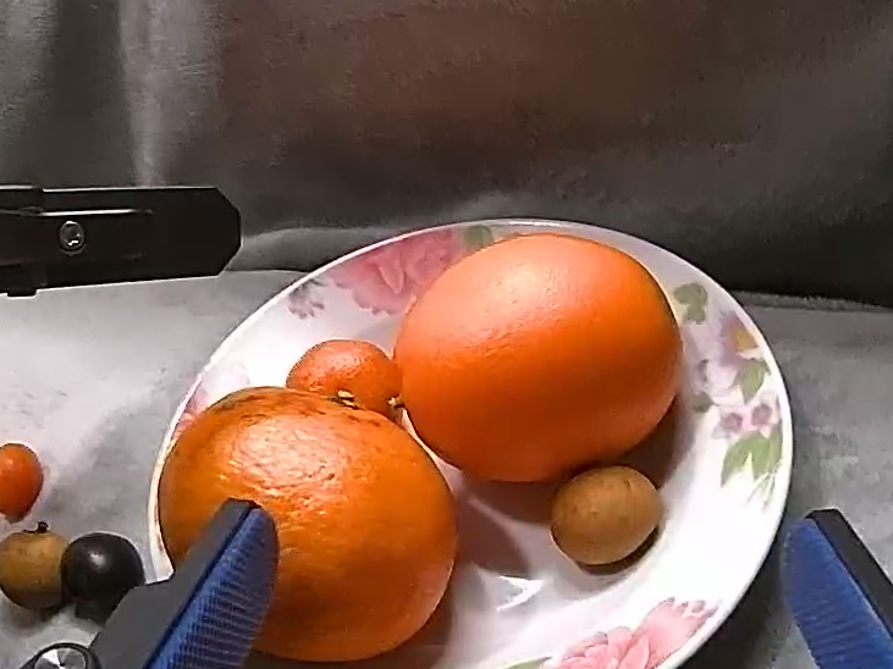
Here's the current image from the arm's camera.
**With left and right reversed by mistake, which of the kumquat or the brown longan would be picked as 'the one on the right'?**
the kumquat

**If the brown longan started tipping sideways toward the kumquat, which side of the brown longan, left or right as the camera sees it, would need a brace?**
left

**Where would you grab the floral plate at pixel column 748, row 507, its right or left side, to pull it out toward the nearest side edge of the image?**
right

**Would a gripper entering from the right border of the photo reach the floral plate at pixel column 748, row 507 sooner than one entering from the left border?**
yes

